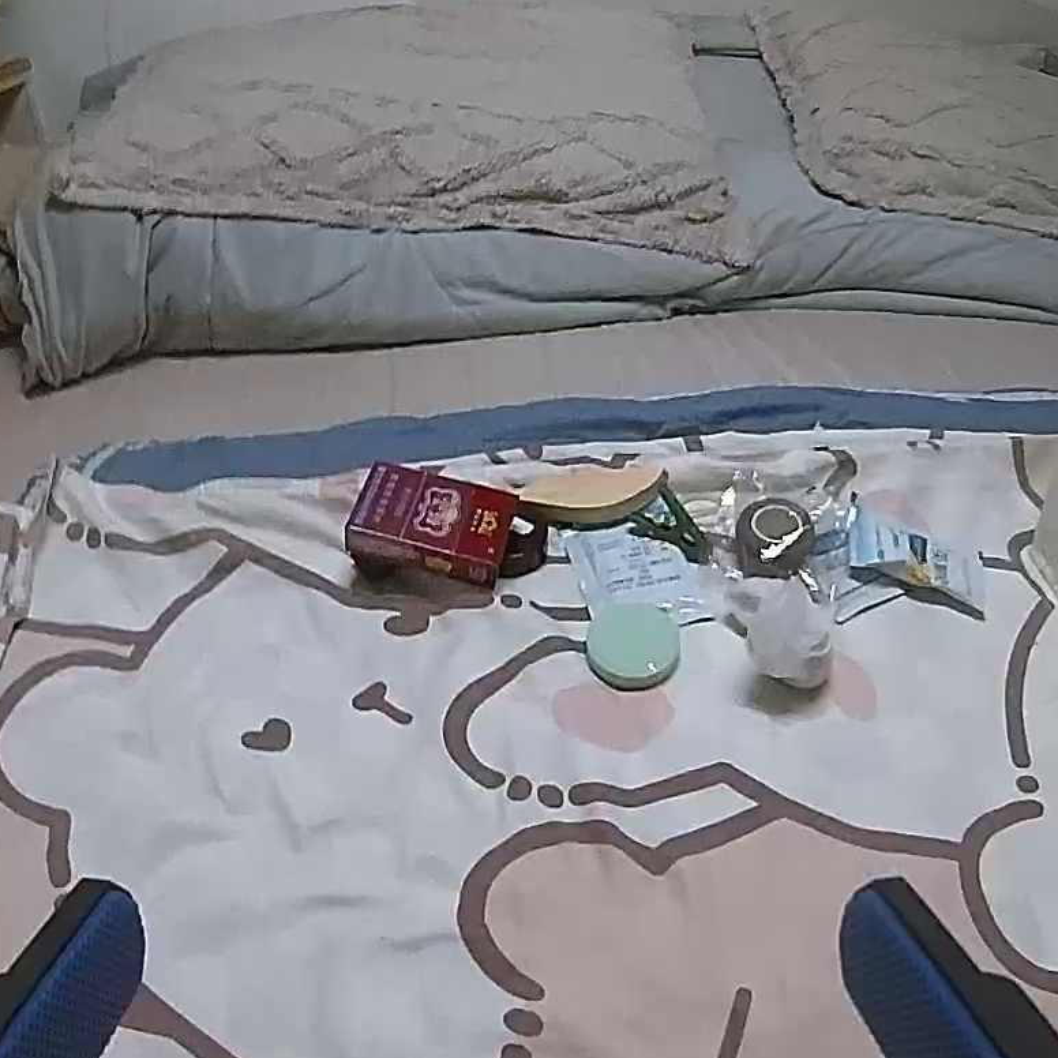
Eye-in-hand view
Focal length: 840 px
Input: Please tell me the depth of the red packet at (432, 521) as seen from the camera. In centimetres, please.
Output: 45.8
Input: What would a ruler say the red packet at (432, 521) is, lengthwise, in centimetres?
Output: 8.9
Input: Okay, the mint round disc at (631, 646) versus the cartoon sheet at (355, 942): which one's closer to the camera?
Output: cartoon sheet
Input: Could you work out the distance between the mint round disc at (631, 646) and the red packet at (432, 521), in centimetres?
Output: 12.8
